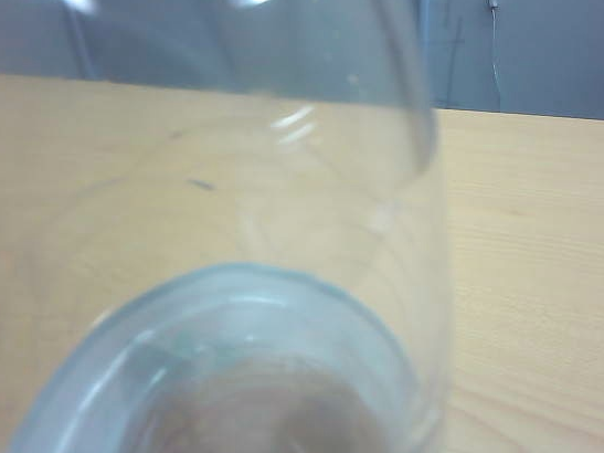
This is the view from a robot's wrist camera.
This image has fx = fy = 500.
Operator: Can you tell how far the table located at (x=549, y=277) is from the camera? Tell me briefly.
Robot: Roughly 11.0 inches.
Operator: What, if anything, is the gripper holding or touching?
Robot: No gripper is visible in the photo, so it cannot be determined whether it is holding or touching anything.
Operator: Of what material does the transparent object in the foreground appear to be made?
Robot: It appears to be made of clear glass or transparent plastic.
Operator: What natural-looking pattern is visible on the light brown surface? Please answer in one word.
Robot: Woodgrain
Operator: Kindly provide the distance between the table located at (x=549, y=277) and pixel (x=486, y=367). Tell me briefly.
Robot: roughly 3.2 inches
